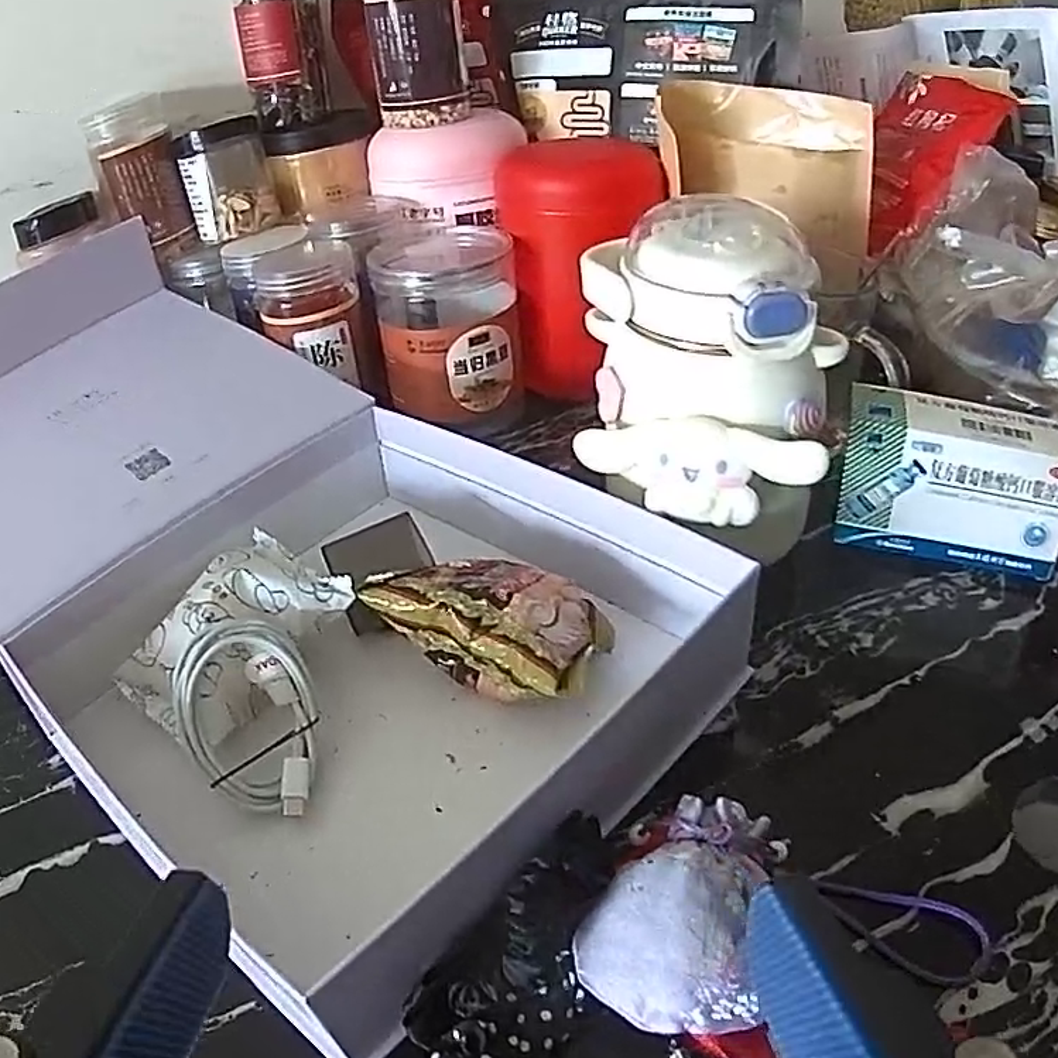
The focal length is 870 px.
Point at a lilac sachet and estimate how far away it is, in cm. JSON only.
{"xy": [657, 947], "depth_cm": 23.1}
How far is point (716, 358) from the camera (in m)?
0.317
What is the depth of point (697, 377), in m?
0.325
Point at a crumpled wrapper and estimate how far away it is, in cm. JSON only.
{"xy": [235, 608], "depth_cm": 34.8}
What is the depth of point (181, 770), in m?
0.346
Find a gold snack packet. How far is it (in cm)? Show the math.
Pixel: (489, 636)
Opposite edges: (444, 670), (520, 562)
Size in pixels = √((520 − 444)² + (670 − 562)²) = 132 px
Actual size ≈ 5.3 cm
Distance = focal length × actual size ÷ size in pixels = 870 × 5.3 ÷ 132 = 34.9 cm
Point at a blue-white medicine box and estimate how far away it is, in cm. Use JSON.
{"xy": [954, 488], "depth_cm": 36.7}
